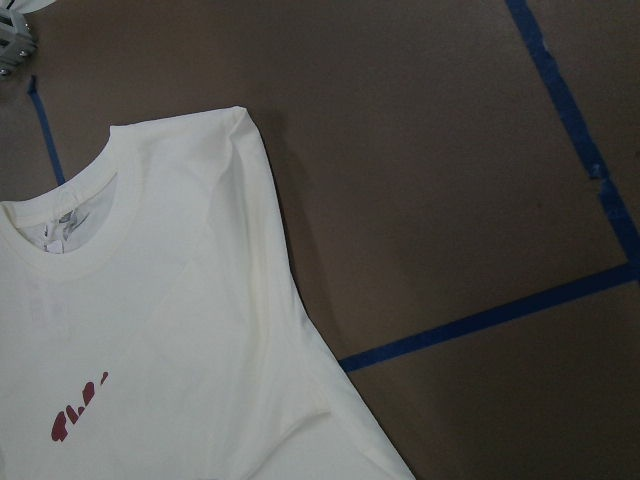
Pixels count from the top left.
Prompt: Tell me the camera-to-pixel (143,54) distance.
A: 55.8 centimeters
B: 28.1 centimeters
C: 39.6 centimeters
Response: C: 39.6 centimeters

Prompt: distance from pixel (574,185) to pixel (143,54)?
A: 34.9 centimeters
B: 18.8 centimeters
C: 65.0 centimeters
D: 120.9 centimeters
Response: A: 34.9 centimeters

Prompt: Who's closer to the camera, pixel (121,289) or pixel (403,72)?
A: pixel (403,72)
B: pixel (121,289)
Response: A: pixel (403,72)

